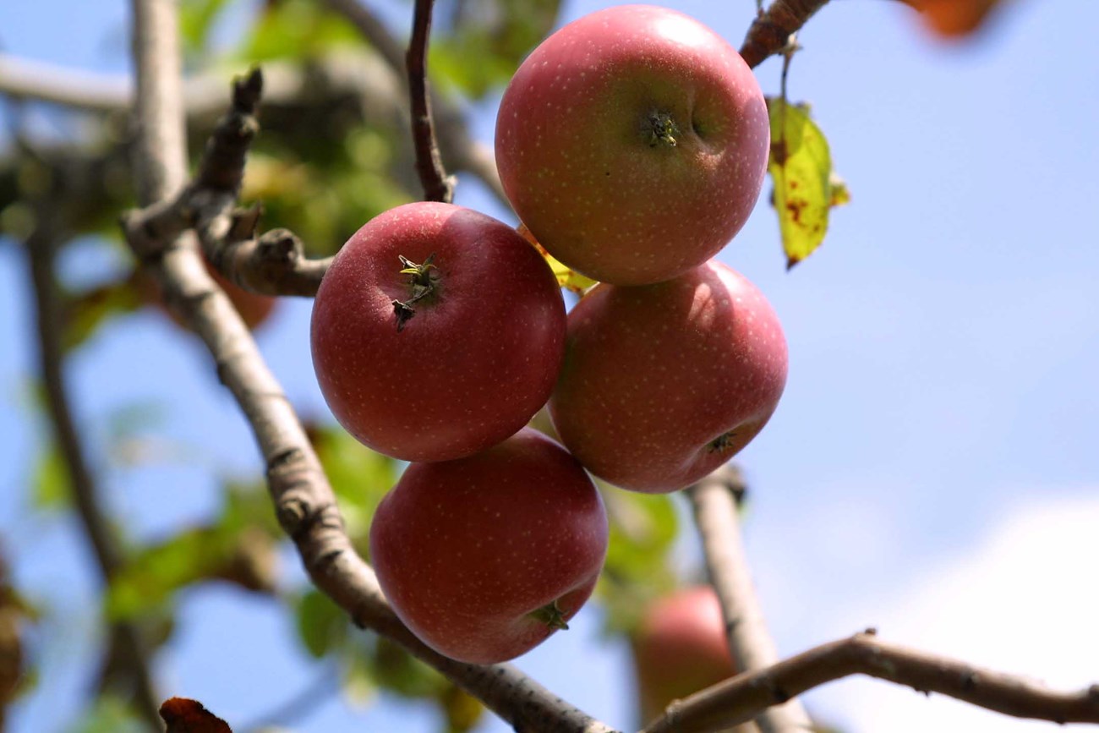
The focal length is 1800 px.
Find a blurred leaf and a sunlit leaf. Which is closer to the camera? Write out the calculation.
Blurred leaf: pixel (201, 558), depth ≈ 82.8 cm
Sunlit leaf: pixel (801, 179), depth ≈ 54.0 cm
Compare the depths: 54.0 < 82.8
Answer: sunlit leaf
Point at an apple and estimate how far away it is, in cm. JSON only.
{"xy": [436, 333], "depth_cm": 45.5}
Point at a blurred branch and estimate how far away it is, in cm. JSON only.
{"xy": [78, 461], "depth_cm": 83.7}
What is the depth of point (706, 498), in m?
0.636
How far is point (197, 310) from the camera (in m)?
0.586
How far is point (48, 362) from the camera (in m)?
0.820
